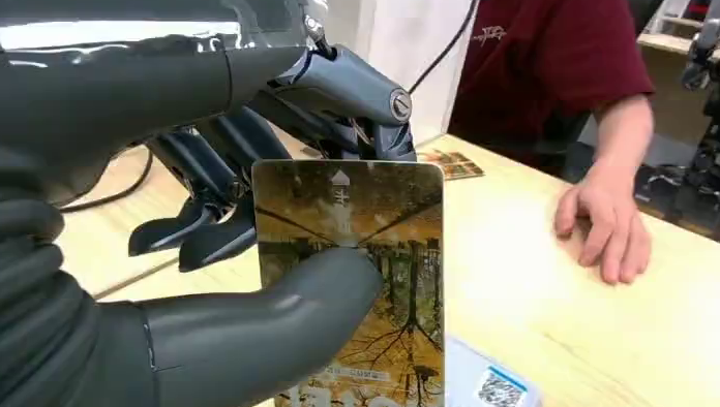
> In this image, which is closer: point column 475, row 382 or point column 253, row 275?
point column 475, row 382
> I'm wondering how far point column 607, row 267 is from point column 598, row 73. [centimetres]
29.2
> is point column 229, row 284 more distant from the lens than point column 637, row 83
No.
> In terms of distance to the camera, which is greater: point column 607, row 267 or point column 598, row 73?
point column 598, row 73
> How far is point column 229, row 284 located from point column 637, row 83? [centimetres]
52.7
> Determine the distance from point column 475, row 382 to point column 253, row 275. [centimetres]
18.1
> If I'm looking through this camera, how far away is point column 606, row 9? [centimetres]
53.8
